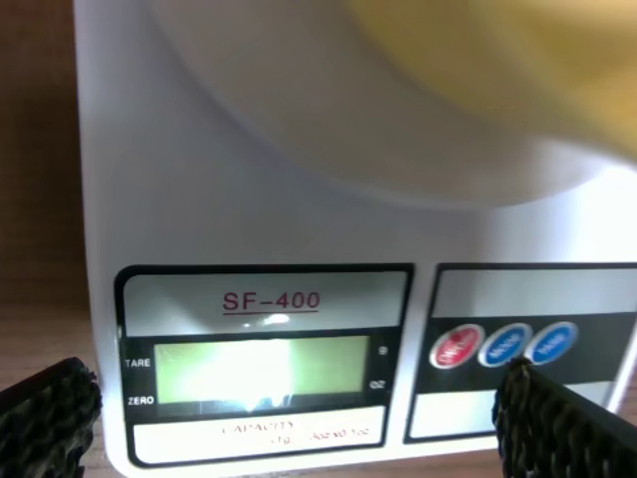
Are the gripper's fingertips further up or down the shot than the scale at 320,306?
down
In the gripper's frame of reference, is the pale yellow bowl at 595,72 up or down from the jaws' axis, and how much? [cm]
6.5 cm up
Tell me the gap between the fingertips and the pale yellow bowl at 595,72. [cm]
8.8 cm
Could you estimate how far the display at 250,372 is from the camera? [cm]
10.4 cm
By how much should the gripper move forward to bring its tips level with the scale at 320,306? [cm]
1.3 cm
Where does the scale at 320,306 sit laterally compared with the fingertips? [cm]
0.5 cm to the right
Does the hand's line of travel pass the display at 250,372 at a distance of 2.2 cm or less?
yes
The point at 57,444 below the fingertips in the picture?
yes
